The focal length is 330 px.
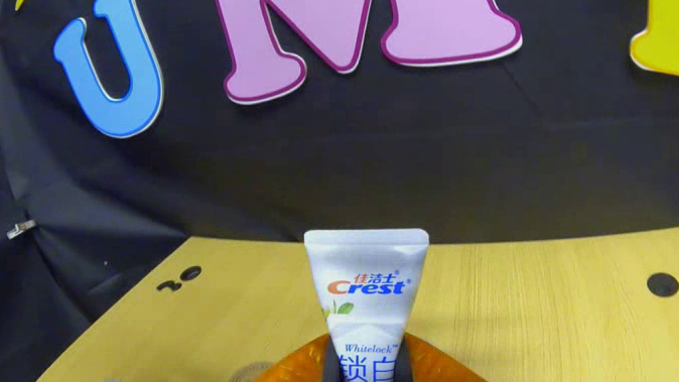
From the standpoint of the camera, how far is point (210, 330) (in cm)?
45.6

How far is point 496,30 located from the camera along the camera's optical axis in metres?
0.264

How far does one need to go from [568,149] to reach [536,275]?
20.2cm

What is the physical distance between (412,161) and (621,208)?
329 millimetres

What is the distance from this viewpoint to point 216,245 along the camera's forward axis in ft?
2.390

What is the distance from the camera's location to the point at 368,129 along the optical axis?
0.391m

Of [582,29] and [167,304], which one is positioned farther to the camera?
[167,304]

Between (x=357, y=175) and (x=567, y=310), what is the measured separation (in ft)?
1.154

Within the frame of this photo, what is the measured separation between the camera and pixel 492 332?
323 millimetres

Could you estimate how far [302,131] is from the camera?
420 mm

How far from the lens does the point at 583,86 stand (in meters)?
0.265

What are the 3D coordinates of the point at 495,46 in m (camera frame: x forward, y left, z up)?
(0.276, -0.157, 0.170)

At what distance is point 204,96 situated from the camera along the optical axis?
0.422 meters

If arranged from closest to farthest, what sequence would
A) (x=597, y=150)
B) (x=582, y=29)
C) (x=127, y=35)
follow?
(x=582, y=29), (x=597, y=150), (x=127, y=35)

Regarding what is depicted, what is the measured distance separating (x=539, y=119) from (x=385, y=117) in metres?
0.183

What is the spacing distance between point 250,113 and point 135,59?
0.771 ft

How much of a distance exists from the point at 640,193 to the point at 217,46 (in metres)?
0.626

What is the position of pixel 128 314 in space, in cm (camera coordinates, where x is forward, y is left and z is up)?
(53.2, 45.1, -29.3)

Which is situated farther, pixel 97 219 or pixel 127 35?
pixel 97 219

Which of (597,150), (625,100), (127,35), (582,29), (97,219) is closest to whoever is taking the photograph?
(582,29)

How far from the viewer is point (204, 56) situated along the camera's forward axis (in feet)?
1.238

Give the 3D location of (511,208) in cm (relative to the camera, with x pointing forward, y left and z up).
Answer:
(40.9, -24.0, -2.8)

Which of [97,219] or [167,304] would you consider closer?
[167,304]
